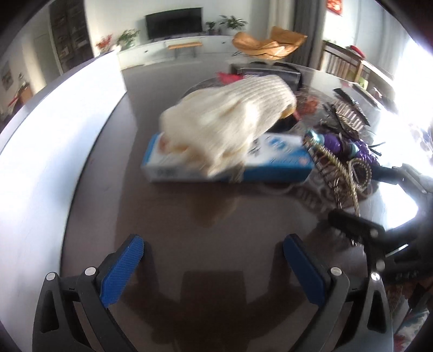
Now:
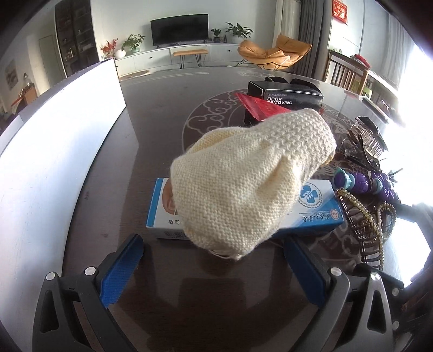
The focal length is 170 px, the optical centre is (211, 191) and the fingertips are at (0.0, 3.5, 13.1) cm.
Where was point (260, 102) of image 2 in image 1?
[238, 77]
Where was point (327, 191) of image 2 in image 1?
[295, 144]
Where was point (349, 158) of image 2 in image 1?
[326, 127]
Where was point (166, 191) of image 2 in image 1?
[160, 142]
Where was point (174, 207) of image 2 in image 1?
[166, 148]
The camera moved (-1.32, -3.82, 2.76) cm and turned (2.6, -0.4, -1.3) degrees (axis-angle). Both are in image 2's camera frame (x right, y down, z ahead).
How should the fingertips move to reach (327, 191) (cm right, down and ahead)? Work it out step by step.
Same point in image 1: (295, 144)
Lens distortion: too large to triangulate
Depth by eye ≈ 11.8 cm
Right of the camera ≈ 9.6 cm
Down from the camera ≈ 0.0 cm
Offset = (right, down, depth) - fingertips = (9.6, 0.0, 11.8) - (0.0, 3.5, 13.1) = (9.6, -3.5, -1.3) cm
Is that point where the fingertips would close? no
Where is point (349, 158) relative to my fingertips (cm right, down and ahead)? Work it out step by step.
Same point in image 1: (326, 127)
Lens distortion: too large to triangulate
Depth by eye ≈ 17.7 cm
Right of the camera ≈ 19.2 cm
Down from the camera ≈ -4.6 cm
Offset = (right, down, depth) - fingertips = (19.2, -4.6, 17.7) - (0.0, 3.5, 13.1) = (19.2, -8.1, 4.6) cm
Is that point where the fingertips would close? no
